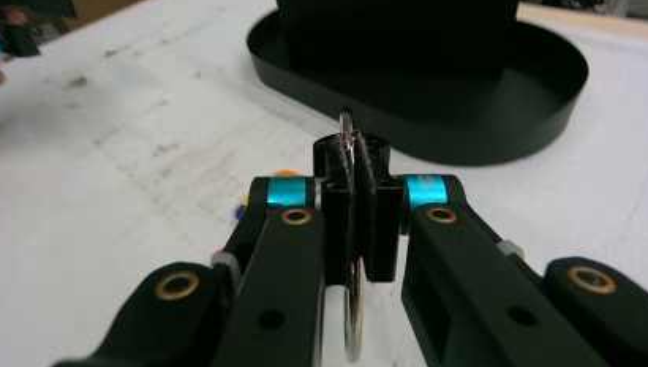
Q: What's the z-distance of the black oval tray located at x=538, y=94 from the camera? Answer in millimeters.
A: ~256 mm.
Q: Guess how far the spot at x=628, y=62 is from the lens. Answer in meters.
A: ~0.268 m.
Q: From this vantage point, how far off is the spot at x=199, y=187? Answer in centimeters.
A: ~24.6 cm.
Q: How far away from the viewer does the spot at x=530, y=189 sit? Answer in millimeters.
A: ~203 mm.
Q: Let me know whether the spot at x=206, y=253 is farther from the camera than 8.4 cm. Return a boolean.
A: True
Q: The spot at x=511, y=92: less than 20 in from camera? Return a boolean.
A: True
